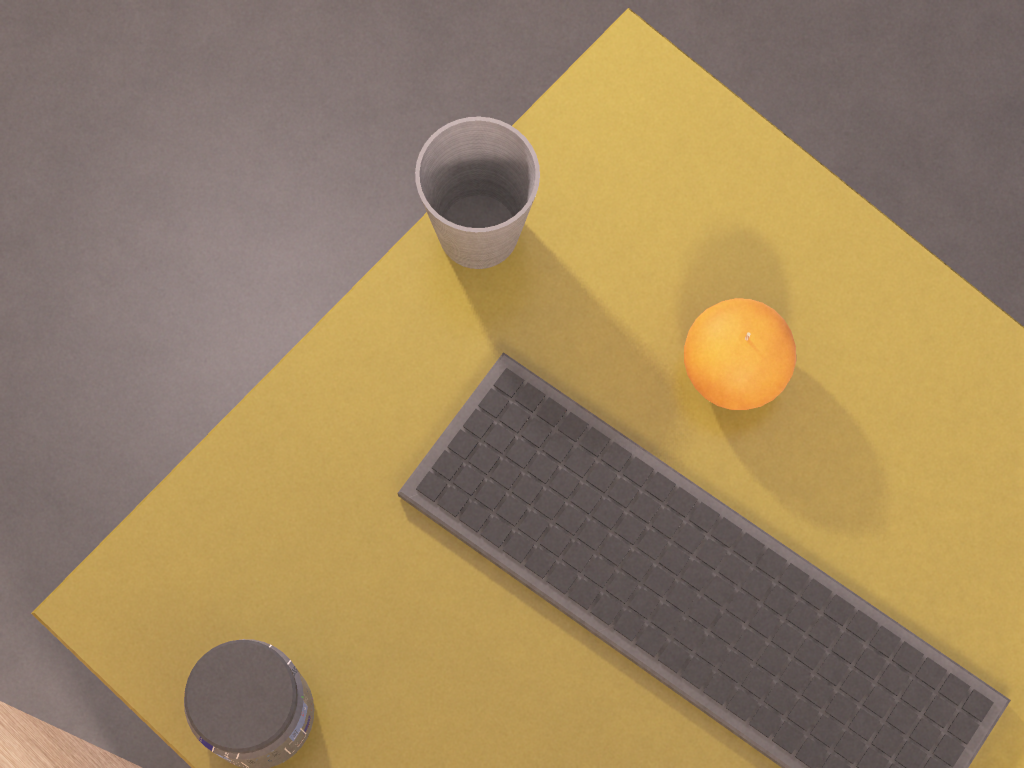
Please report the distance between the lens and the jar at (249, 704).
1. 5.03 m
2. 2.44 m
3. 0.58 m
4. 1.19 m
4.
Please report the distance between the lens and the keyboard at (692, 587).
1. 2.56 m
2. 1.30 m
2.
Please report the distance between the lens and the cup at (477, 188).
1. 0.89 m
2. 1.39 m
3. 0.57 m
2.
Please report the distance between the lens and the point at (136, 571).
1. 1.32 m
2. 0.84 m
1.
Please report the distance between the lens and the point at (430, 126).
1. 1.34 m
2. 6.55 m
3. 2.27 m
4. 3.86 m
3.
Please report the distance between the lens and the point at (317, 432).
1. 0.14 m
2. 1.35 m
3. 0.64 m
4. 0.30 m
2.
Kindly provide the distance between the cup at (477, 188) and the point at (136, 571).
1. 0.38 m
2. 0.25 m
1.
